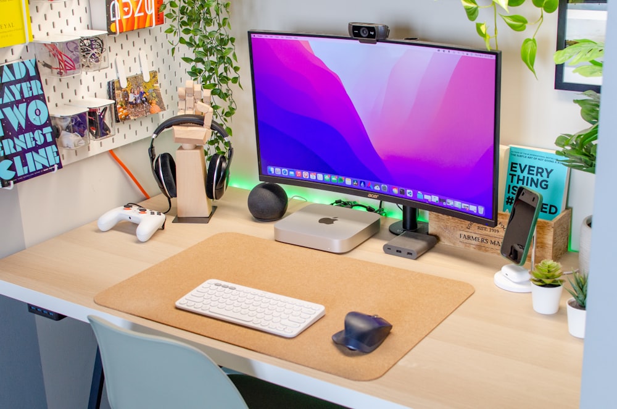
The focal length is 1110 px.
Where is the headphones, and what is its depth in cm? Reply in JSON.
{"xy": [169, 165], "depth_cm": 261.3}
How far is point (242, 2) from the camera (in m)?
2.732
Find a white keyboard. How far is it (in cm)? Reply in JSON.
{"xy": [252, 307], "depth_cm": 216.0}
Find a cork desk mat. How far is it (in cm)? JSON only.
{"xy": [298, 282], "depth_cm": 227.3}
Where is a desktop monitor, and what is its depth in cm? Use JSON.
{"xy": [380, 122], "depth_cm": 237.9}
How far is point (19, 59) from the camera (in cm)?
236.5
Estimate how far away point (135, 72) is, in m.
2.667
